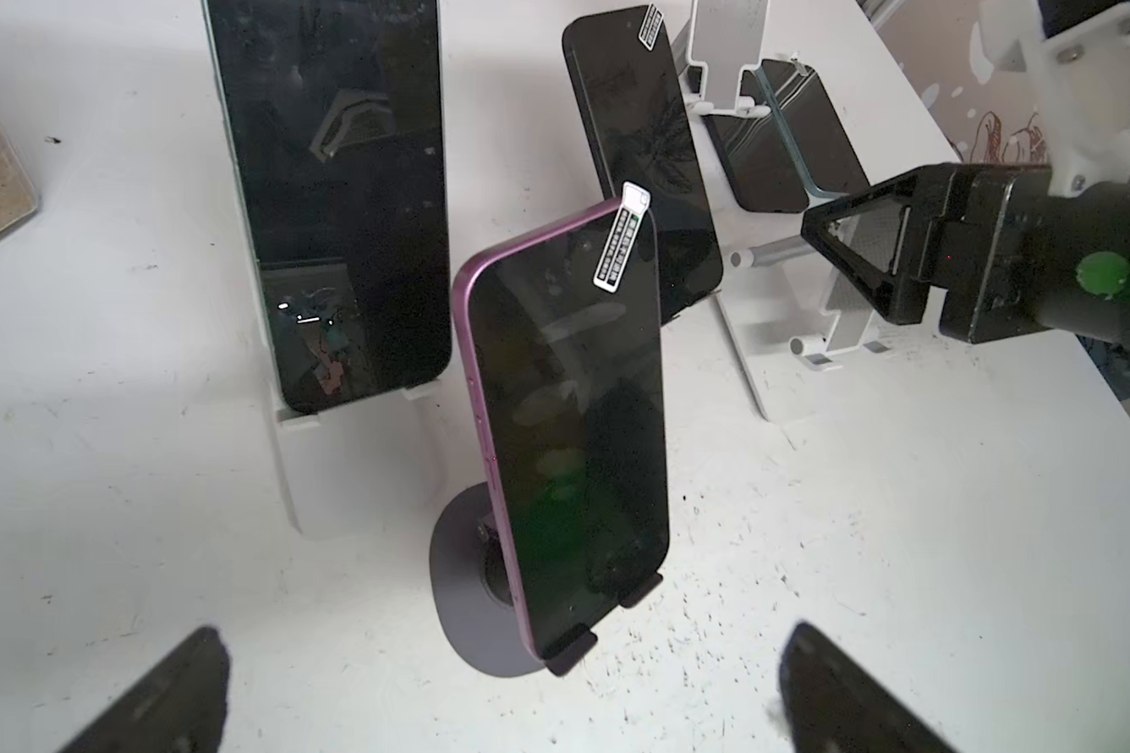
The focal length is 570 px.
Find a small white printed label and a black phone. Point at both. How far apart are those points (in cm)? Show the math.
Small white printed label: pixel (636, 200), depth: about 17.0 cm
Black phone: pixel (320, 24), depth: about 17.4 cm
Offset in the image plane: about 10.8 cm
Depth offset = 17.4 - 17.0 = 0.4 cm
Distance = sqrt(offset in the image plane^2 + depth offset^2) = sqrt(10.8^2 + 0.4^2) = 10.8 cm
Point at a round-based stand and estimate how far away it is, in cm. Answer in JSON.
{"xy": [467, 560], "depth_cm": 27.2}
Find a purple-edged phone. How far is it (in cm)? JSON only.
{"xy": [557, 338], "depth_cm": 16.7}
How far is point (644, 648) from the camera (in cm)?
28.0
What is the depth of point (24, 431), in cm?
24.0
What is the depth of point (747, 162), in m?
0.47
